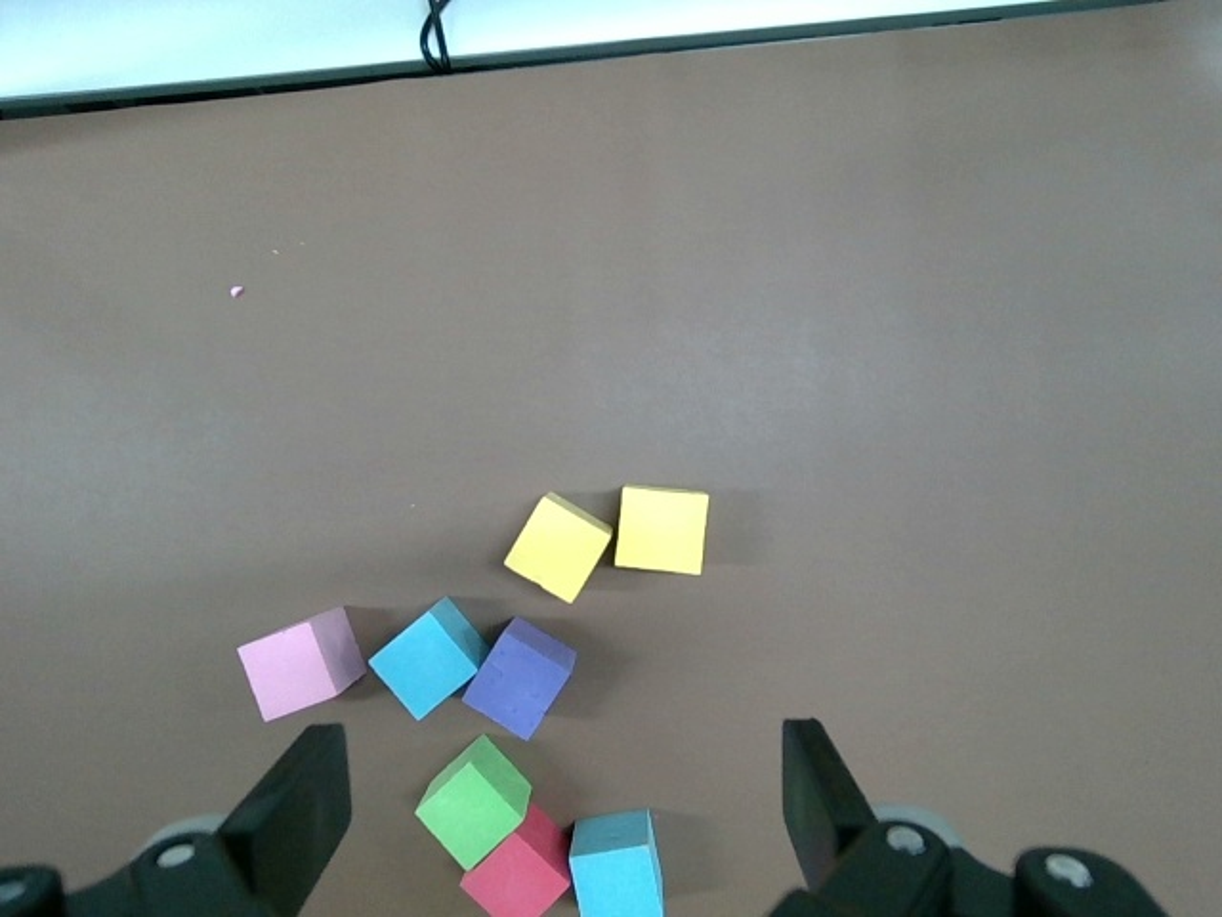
Input: Turn the image a quarter turn counterclockwise. Which of the green cube seen at <472, 807> or the light blue cube seen at <440, 654> would then be further left?
Output: The light blue cube.
Input: After rotating the image 360 degrees, does the pink block seen at <302, 663> appear to the left of the yellow cube seen at <562, 543>?
Output: Yes.
Input: Taking image rows numbered from the bottom, is the row of the green cube seen at <472, 807> minus the row of the light blue cube seen at <440, 654> positive or negative?
Output: Negative.
